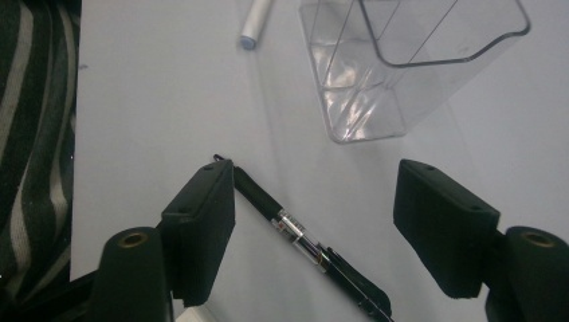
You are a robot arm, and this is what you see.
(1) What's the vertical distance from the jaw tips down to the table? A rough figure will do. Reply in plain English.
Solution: The fingertips are 7 centimeters off the table.
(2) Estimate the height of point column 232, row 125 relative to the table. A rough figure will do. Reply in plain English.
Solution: Point column 232, row 125 is 0 centimeters above the table.
